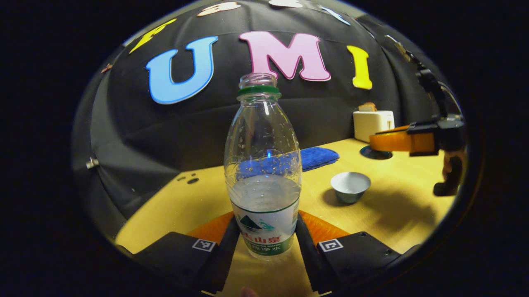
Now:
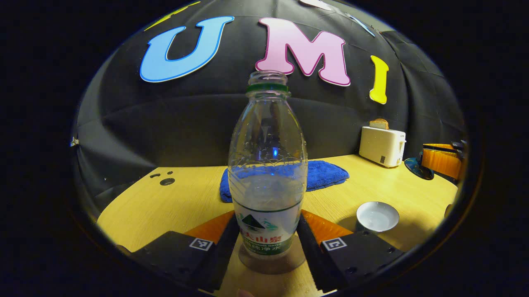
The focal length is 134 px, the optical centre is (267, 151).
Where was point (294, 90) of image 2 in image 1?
[283, 92]
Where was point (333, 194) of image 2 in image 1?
[327, 170]
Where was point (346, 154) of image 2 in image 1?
[343, 139]
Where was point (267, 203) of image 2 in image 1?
moved
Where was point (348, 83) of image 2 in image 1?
[328, 77]
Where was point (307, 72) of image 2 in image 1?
[290, 76]
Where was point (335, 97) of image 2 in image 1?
[320, 91]
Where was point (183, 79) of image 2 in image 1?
[193, 98]
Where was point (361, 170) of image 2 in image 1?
[355, 151]
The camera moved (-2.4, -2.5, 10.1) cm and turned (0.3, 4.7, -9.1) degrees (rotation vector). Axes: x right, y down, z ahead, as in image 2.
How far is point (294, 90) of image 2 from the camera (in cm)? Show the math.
Match in image 1: (283, 92)
Lens distortion: too large to triangulate
Estimated depth ≈ 36.5 cm
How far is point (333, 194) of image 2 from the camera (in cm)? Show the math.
Match in image 1: (327, 170)
Lens distortion: too large to triangulate
Estimated depth ≈ 28.4 cm
